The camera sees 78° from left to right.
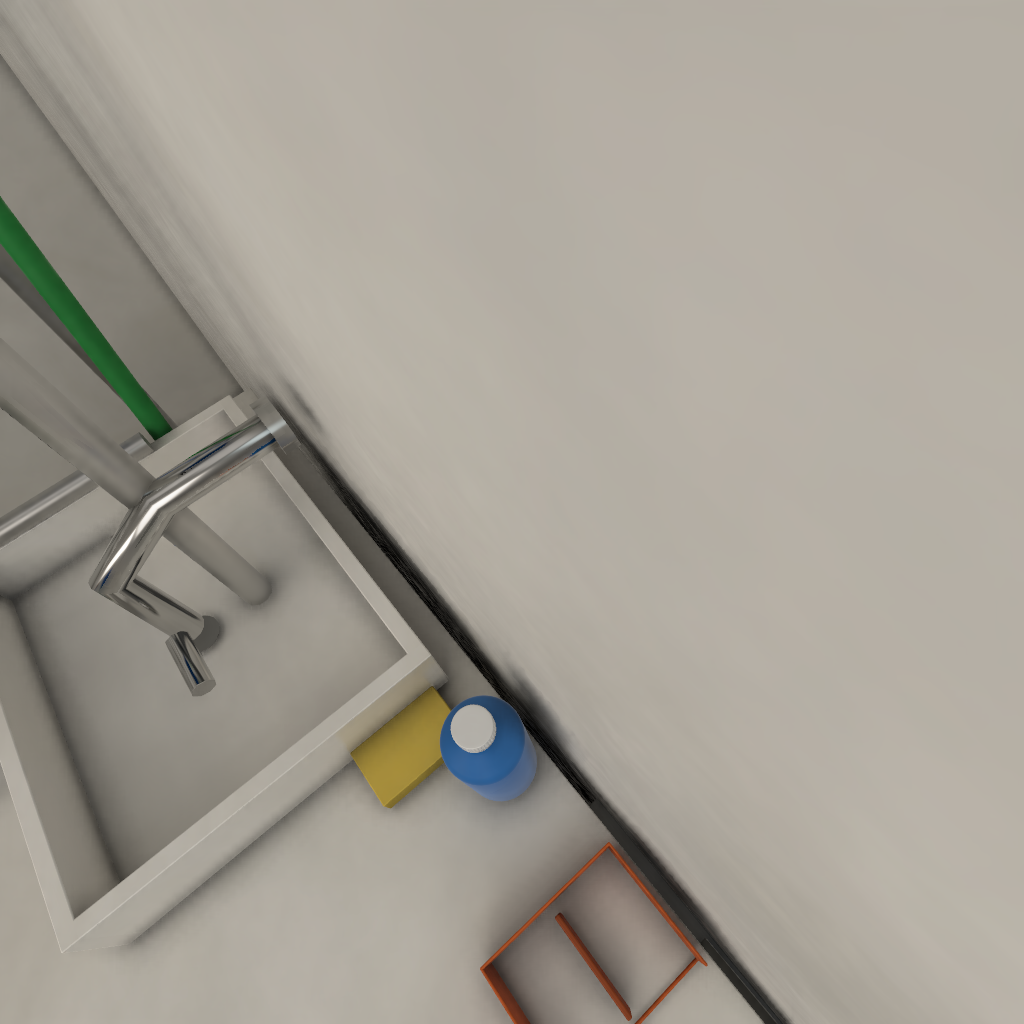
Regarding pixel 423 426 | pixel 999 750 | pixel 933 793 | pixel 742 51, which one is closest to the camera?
pixel 742 51

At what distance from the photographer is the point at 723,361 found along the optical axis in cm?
10.0

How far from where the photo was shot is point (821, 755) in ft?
0.541

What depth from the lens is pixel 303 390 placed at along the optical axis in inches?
25.26

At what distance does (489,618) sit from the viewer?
1.861 feet

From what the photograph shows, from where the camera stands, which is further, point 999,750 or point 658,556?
point 658,556

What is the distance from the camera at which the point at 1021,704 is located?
94mm

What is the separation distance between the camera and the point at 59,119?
1135 mm

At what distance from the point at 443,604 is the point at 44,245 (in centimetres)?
161.1

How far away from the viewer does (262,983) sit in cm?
70.4

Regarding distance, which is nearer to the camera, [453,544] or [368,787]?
[453,544]

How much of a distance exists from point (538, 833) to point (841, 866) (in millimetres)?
606

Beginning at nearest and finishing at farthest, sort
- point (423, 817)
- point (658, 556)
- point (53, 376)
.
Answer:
point (658, 556) < point (423, 817) < point (53, 376)

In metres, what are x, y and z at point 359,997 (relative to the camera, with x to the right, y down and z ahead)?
(-0.166, 0.530, 0.687)

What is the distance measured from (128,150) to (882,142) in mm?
707

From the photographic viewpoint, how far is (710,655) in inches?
7.26

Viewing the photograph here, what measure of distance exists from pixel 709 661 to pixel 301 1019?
764mm

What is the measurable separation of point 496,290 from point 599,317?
0.125ft

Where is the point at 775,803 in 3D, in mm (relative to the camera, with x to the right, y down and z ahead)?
(93, 103, 223)

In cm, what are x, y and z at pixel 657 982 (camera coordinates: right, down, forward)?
(15.3, 49.6, 66.4)

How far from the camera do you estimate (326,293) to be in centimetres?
29.3

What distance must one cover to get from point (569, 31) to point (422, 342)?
0.142m

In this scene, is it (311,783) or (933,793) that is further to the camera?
(311,783)
